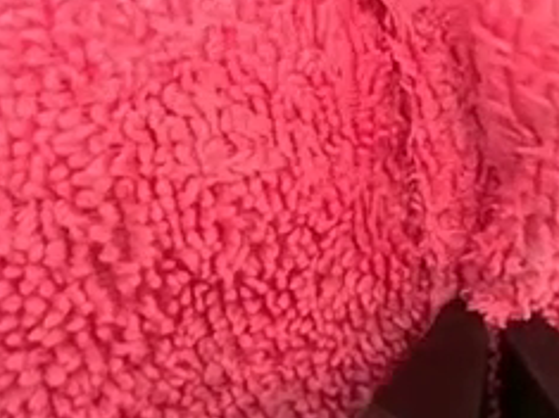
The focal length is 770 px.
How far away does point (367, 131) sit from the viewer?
9.6cm

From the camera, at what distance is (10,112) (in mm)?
79

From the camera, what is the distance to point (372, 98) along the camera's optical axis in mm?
95

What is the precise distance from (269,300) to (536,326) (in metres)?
0.03

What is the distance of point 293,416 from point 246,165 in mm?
32

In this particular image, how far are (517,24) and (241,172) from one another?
1.48 inches

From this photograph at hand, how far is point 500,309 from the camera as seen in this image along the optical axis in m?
0.10

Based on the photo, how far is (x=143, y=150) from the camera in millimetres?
84

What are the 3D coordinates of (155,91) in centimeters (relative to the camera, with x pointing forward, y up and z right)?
(8.5, 1.2, -1.3)

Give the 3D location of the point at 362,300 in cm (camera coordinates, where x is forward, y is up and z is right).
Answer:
(9.8, -1.2, 1.1)

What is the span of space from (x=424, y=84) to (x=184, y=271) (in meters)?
0.04

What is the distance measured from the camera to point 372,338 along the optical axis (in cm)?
9.9

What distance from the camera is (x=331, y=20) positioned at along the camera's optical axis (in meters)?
0.09

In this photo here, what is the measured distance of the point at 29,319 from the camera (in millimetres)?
82

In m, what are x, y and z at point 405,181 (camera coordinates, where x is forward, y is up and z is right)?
(0.098, 0.004, 0.016)

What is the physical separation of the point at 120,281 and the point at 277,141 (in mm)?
23

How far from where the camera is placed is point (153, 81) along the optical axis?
85mm
